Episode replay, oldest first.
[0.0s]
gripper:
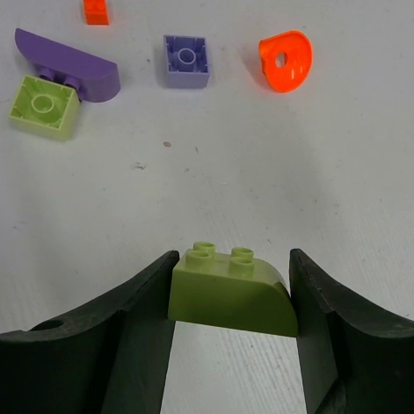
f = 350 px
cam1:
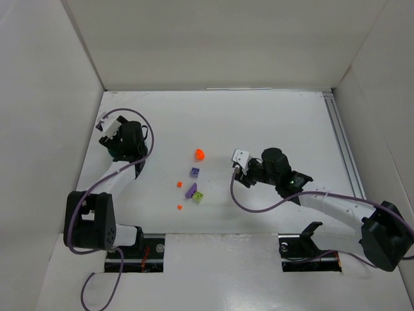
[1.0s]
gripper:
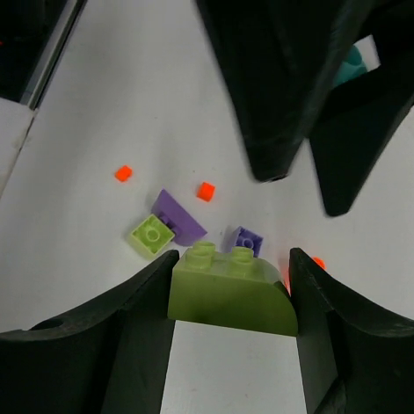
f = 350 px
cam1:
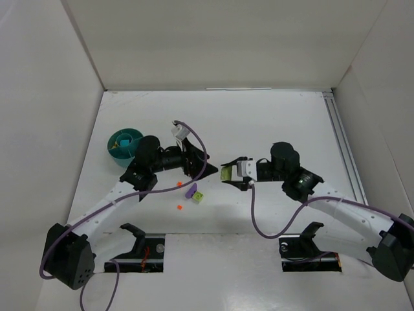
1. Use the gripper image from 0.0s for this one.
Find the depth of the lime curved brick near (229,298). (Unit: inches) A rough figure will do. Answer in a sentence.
The depth is 5 inches.
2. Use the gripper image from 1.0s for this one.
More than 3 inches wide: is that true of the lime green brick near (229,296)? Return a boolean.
False
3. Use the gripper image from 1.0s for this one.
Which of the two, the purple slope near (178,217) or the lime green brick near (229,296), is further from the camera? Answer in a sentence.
I'd go with the purple slope.
